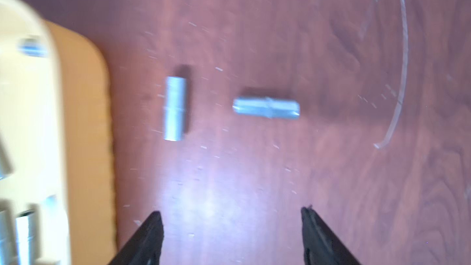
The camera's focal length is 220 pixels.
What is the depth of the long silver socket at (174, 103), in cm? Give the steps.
Real span: about 4.7 cm
Opposite edges: (173, 140), (176, 77)
Span in the image = sqrt((176 - 173)^2 + (140 - 77)^2) = 63 px
Depth = focal length * real span / span in the image = 220 * 4.7 / 63 = 16.4 cm
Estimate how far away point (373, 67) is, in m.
0.167
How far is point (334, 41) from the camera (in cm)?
17.0
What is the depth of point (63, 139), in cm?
13.6
